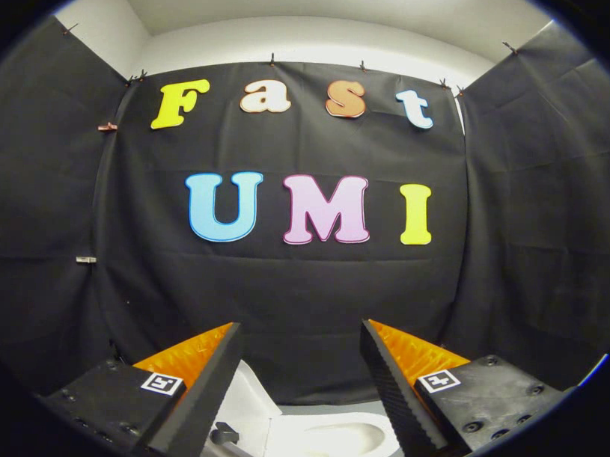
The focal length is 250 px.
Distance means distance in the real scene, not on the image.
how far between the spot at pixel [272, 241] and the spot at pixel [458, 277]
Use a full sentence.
Measured point to point, the spot at pixel [272, 241] and the spot at pixel [458, 277] are 97.5 cm apart.
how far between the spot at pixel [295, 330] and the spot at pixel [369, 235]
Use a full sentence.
Measured point to point, the spot at pixel [295, 330] and the spot at pixel [369, 235] are 57.2 cm apart.
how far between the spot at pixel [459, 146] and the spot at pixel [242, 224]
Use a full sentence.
Measured point to point, the spot at pixel [459, 146] and the spot at pixel [242, 224] are 126.5 cm apart.
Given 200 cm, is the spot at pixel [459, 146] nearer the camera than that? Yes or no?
Yes
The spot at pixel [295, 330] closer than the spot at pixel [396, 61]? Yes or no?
Yes
